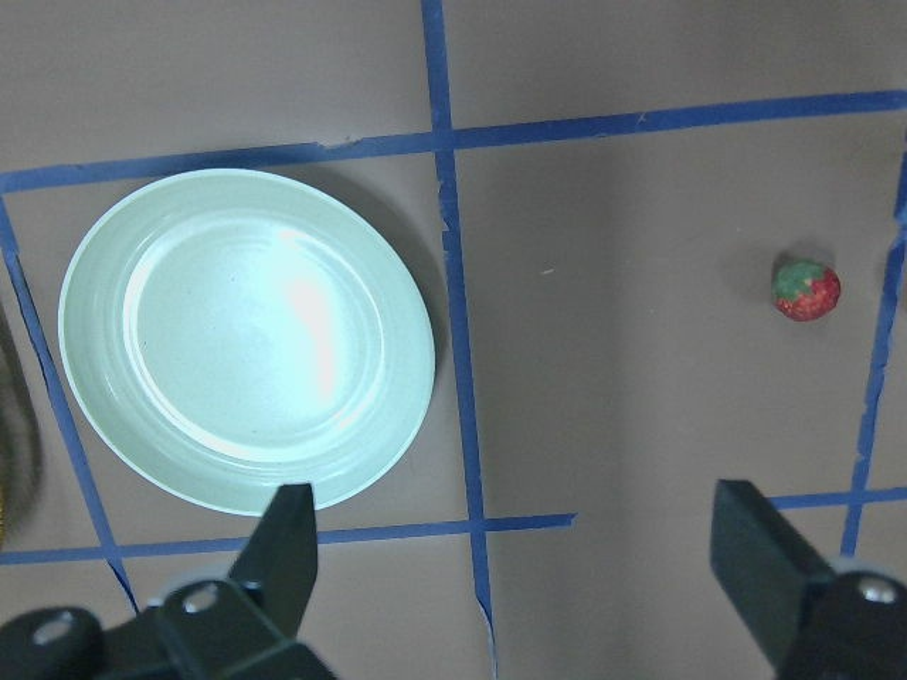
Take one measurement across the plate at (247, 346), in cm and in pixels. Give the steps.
Real size ≈ 19.4 cm
Opposite edges: (63, 360), (428, 321)
Size in pixels = sqrt((428 - 63)^2 + (360 - 321)^2) = 367 px
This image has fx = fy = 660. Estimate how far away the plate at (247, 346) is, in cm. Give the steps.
Depth = focal length * real size / size in pixels = 660 * 19.4 / 367 = 34.9 cm
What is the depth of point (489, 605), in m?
0.44
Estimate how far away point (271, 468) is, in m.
0.39
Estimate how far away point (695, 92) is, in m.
0.33
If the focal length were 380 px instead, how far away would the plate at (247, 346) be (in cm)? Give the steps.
Depth = focal length * real size / size in pixels = 380 * 19.4 / 367 = 20.1 cm
